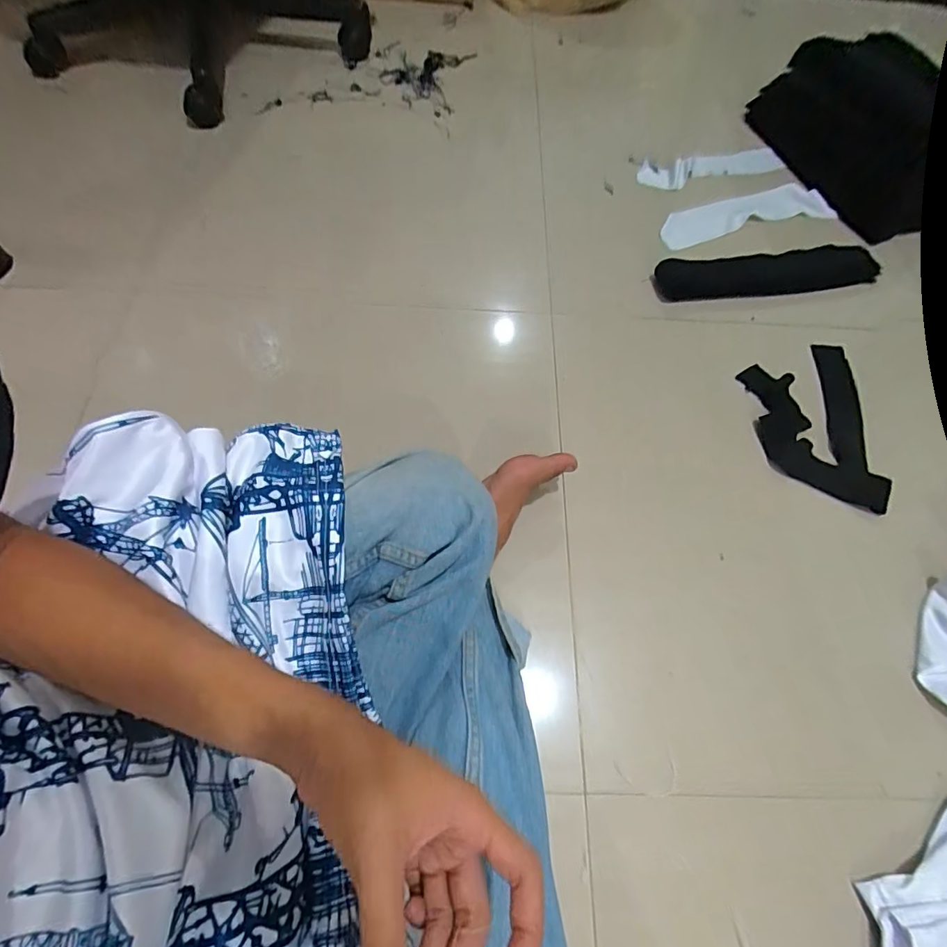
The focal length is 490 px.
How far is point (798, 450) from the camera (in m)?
0.65
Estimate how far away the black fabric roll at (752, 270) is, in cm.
74.5
